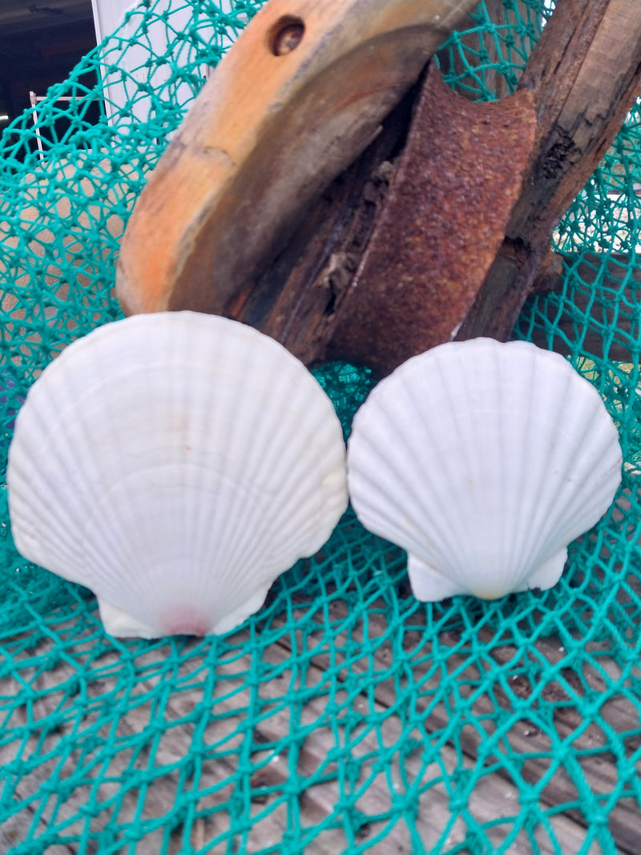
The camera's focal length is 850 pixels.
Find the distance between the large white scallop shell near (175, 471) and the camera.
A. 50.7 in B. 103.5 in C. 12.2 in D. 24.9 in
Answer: C.
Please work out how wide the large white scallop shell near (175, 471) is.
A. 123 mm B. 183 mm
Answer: A.
